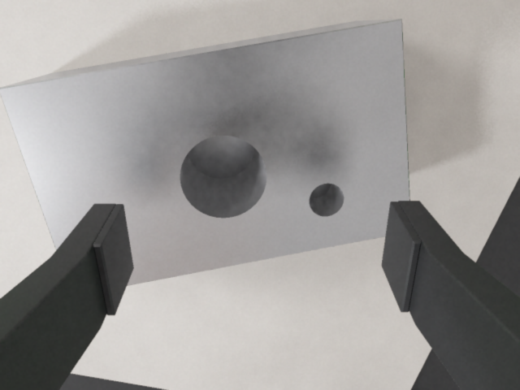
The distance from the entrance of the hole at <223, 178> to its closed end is 0.051 metres.
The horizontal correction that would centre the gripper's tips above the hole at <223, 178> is 0.011 metres.
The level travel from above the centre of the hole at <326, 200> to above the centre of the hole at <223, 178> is 0.042 metres.
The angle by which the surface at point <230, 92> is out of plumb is 90 degrees.
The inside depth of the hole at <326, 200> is 0.021 metres.
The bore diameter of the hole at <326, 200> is 0.014 metres.
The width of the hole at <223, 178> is 0.033 metres.
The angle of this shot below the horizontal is 69 degrees.
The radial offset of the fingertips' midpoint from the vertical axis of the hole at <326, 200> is 0.032 metres.
